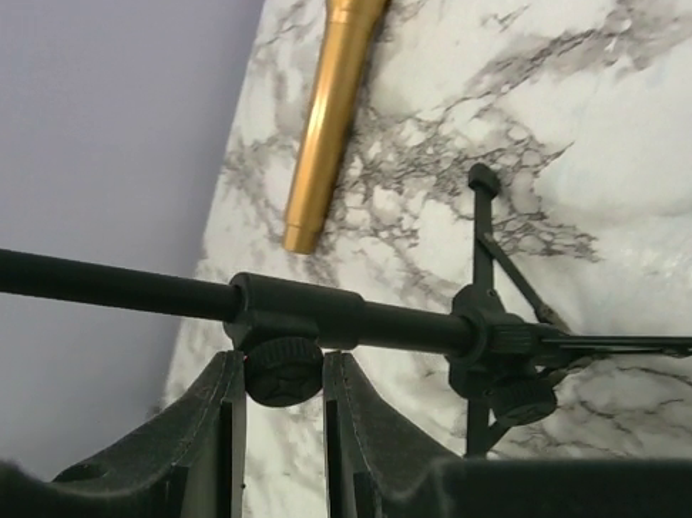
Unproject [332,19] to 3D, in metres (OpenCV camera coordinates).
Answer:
(-0.010, -0.175, 0.418)

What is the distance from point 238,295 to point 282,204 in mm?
381

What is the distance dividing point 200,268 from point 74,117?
0.765ft

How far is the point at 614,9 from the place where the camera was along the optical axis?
26.0 cm

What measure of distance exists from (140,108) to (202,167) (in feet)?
0.345

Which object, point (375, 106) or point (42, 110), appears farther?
point (42, 110)

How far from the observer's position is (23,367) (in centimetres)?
69.9

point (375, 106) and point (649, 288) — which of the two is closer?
point (649, 288)

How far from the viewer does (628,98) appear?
24.5 cm

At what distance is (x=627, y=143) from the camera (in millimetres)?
241

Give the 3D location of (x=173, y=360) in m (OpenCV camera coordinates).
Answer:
(-0.237, 0.139, 0.745)

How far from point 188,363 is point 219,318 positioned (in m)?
0.565

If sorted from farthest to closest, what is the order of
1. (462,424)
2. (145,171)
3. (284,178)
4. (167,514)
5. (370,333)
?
(145,171)
(284,178)
(462,424)
(370,333)
(167,514)

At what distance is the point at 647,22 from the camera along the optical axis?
245mm

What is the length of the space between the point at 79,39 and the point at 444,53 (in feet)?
1.577

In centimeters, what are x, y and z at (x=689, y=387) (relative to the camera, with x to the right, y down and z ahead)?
(12.1, 4.6, 20.1)

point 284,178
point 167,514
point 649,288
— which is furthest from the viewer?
point 284,178

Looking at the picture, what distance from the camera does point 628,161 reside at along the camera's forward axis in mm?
239

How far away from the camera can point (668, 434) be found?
203mm

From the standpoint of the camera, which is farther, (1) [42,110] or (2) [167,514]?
(1) [42,110]

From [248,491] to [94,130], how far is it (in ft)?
1.525

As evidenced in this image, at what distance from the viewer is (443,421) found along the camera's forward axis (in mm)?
298

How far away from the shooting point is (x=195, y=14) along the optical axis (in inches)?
27.21
